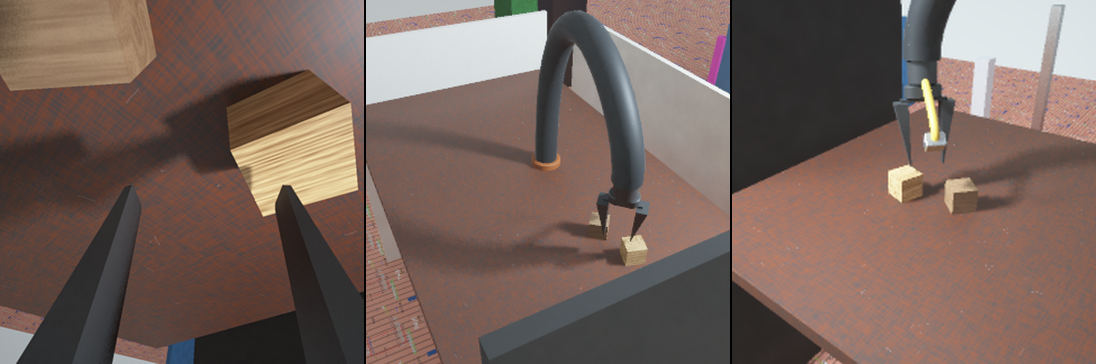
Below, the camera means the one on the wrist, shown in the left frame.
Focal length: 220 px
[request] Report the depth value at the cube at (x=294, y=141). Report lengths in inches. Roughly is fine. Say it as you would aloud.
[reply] four inches
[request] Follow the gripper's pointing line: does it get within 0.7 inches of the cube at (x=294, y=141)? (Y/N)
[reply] N
